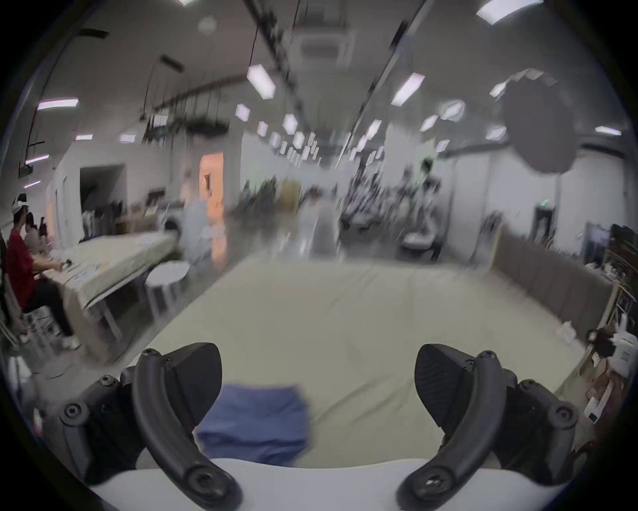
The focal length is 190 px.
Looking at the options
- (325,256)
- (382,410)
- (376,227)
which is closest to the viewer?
(382,410)

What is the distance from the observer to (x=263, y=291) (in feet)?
2.812

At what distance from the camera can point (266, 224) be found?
211.83 inches

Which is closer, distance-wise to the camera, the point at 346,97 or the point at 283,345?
the point at 283,345

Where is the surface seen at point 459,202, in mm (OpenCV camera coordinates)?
(2617, -1002, 2816)

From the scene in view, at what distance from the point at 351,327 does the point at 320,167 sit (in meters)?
8.352

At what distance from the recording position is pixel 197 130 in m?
4.819

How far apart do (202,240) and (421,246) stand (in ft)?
10.071

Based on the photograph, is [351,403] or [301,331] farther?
[301,331]

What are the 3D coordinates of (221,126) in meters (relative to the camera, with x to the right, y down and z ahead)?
(-3.634, -4.800, 5.286)

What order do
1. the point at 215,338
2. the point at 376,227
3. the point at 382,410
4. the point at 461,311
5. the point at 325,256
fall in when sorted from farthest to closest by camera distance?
1. the point at 376,227
2. the point at 325,256
3. the point at 461,311
4. the point at 215,338
5. the point at 382,410

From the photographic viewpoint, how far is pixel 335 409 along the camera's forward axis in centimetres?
34.4

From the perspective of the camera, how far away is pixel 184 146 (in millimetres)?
5406

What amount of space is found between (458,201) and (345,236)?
256.3 centimetres

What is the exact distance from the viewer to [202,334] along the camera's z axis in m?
0.536

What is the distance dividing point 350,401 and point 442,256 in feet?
11.983

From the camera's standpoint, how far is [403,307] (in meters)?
0.774

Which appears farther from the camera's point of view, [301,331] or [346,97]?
[346,97]

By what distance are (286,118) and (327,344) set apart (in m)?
8.931

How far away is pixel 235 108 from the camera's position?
6.552m

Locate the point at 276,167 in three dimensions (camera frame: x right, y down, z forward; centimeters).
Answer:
(-188.4, -390.4, 761.6)

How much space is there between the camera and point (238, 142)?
601.7cm

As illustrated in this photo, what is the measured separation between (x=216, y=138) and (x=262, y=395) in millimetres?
8610
